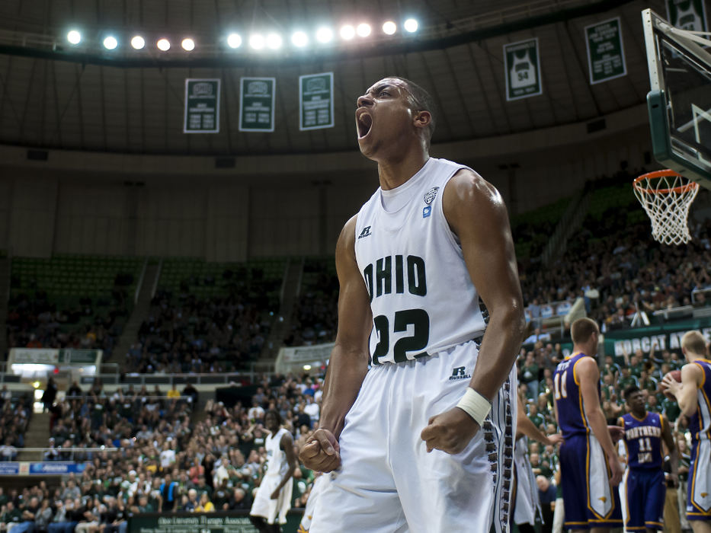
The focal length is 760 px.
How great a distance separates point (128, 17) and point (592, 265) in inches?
705

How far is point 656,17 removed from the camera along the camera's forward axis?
6.55 metres

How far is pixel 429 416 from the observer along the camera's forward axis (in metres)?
2.54

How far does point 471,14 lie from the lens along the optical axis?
25.8m

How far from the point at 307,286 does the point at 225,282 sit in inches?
138

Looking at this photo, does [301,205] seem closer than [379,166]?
No

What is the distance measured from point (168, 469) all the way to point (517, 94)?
12470 millimetres

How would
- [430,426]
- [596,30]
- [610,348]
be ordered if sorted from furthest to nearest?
1. [596,30]
2. [610,348]
3. [430,426]

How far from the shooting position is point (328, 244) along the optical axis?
33875 mm

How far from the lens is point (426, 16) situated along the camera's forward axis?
25938 mm

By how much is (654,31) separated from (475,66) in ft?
68.9

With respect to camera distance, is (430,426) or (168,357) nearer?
(430,426)

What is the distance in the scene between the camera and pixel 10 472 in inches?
784

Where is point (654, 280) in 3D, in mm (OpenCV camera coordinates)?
(7728, 365, 19625)

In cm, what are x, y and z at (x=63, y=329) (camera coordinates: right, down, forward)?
(-1142, 246, 2967)

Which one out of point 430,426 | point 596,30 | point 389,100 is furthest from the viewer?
point 596,30

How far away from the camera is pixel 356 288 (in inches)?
127

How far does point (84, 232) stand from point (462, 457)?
33305 mm

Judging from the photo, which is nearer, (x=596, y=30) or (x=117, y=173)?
(x=596, y=30)

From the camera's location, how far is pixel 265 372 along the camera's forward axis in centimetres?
2542

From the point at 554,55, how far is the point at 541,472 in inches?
721

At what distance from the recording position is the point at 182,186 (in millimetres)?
33500

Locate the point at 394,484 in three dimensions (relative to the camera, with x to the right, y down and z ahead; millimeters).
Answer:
(134, 752, 2613)
